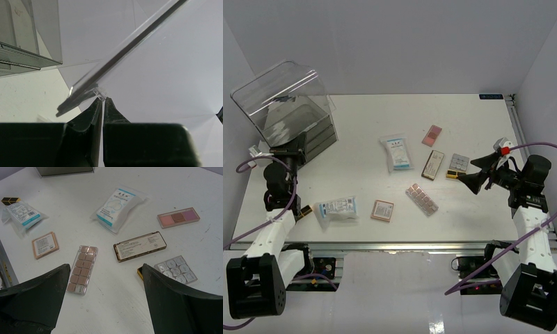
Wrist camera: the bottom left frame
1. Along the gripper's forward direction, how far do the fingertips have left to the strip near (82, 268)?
10 cm along the approach axis.
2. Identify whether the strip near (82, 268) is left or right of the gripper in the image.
Left, judging by the image.
